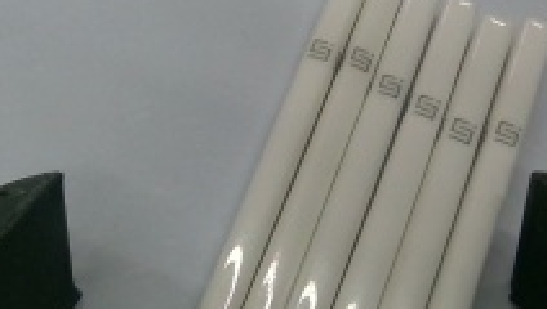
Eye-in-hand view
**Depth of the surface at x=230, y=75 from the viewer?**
12.2 cm

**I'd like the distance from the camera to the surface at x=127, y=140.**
11.3 cm

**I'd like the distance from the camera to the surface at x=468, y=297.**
9.5 cm

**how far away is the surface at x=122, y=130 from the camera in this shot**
11.4 cm

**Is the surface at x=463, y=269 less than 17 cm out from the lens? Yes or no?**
yes

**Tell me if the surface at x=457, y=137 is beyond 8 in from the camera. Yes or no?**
no

